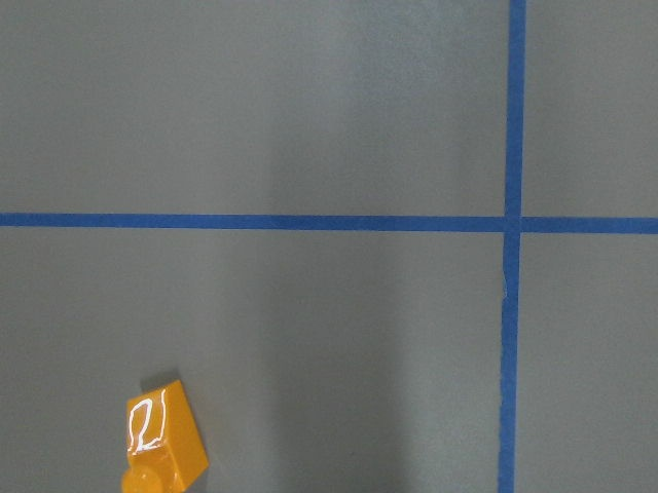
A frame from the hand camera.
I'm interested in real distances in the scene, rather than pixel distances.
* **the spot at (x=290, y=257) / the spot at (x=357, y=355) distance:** 3.1 inches
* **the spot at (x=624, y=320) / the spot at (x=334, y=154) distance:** 8.2 inches
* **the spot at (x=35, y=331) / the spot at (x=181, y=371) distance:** 4.6 inches
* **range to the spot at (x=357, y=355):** 12.4 inches
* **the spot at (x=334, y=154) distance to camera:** 12.4 inches
